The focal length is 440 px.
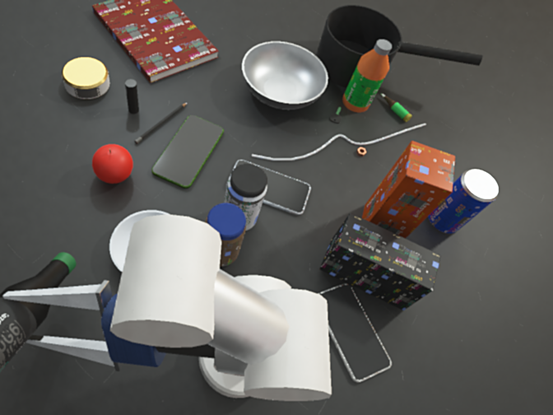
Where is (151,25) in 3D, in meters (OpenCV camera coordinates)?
(-0.274, -0.400, 0.944)

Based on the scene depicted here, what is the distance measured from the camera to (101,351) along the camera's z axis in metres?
0.50

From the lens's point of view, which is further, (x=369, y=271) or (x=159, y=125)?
(x=159, y=125)

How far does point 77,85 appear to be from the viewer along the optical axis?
79.7 centimetres

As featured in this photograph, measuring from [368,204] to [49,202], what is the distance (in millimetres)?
553

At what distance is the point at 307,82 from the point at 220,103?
200 millimetres

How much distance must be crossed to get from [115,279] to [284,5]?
0.81 m

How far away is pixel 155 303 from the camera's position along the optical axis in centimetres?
34.2

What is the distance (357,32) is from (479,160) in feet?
1.34

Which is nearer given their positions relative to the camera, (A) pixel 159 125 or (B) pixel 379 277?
(B) pixel 379 277

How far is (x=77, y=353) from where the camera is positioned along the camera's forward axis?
19.97 inches

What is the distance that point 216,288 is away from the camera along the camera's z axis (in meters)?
0.39

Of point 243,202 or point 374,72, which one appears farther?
point 374,72

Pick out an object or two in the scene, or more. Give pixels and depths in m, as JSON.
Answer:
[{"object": "box", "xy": [381, 263], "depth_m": 0.661}, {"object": "bowl", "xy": [284, 75], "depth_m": 0.964}, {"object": "can", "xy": [85, 78], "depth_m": 0.809}]

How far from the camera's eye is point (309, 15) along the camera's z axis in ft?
3.62

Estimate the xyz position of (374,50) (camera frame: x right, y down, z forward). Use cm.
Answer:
(18.9, -30.2, 85.0)

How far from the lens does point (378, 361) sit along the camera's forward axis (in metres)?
0.67

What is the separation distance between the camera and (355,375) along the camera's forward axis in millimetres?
657
